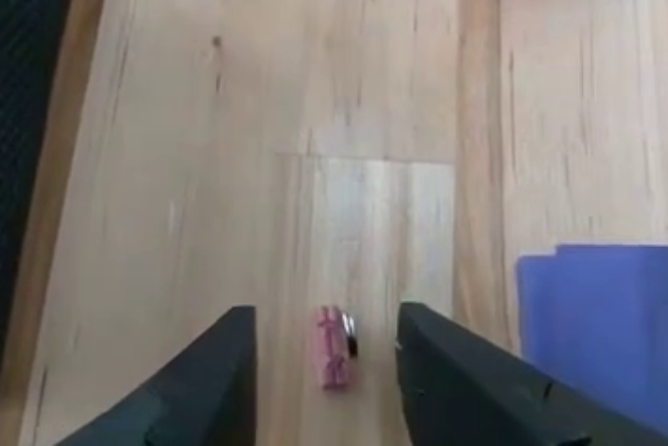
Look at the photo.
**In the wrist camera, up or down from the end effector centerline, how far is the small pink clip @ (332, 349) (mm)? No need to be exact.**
down by 11 mm

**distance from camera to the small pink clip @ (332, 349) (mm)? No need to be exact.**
roughly 125 mm

